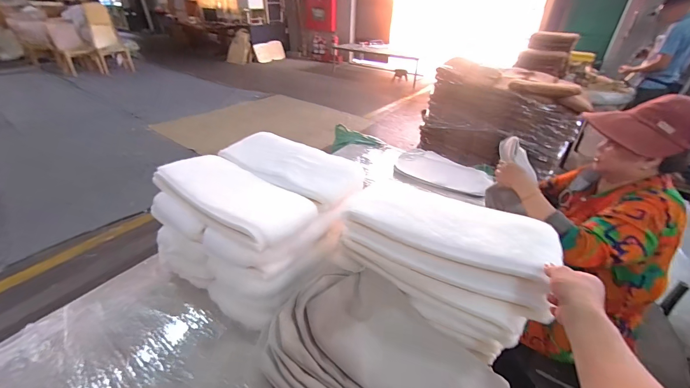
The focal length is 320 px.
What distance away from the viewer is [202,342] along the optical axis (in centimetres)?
81.7

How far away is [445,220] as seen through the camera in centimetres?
75.1

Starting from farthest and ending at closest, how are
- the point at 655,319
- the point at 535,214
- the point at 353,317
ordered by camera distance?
1. the point at 655,319
2. the point at 535,214
3. the point at 353,317

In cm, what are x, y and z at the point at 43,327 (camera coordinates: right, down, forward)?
(-78.8, 34.8, 82.5)

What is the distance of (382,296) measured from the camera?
781mm

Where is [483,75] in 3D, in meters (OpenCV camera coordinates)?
(1.040, -0.889, 2.370)

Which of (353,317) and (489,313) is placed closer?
(489,313)

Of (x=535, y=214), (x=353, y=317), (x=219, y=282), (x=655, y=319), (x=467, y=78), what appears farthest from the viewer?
(x=467, y=78)

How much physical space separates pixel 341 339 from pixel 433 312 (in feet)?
0.741

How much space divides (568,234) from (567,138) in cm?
167.9

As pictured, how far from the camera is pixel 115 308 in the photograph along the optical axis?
0.879 meters

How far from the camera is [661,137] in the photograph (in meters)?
0.866

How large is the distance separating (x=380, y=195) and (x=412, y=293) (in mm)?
260

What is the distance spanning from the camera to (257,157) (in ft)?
3.305

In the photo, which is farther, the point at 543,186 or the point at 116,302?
the point at 543,186

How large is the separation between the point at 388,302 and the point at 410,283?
78 mm

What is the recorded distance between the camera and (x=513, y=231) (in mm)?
710

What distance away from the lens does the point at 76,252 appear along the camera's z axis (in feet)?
7.070

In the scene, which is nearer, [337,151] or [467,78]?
[337,151]

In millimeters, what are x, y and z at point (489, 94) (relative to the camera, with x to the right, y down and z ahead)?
(1094, -757, 2394)

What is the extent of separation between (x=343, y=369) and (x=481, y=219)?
1.505 ft

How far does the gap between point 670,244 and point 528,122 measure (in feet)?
5.100

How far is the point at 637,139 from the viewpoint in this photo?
90.7cm
